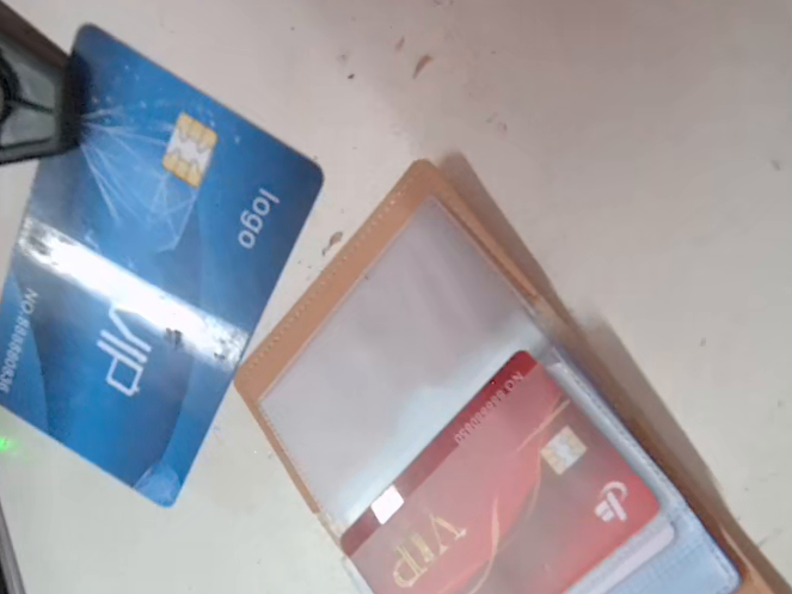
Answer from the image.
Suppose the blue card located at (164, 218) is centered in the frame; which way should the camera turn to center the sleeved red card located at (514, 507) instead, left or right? right
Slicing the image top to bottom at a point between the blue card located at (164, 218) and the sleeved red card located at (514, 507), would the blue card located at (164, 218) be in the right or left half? left
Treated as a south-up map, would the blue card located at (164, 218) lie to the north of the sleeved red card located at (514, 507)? no
